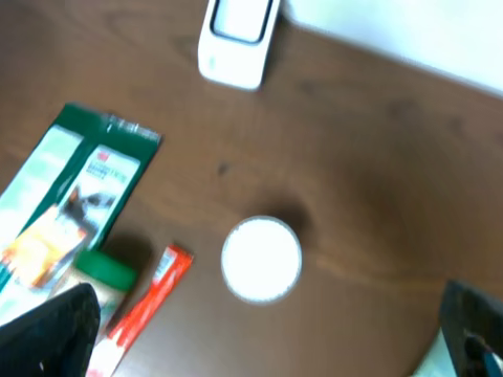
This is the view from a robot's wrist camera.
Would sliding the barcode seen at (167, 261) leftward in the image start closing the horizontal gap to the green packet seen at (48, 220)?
Yes.

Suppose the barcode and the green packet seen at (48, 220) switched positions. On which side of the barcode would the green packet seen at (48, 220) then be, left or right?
Right.

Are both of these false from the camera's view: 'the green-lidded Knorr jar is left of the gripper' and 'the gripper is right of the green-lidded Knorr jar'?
No.

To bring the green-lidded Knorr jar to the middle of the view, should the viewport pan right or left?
Left.

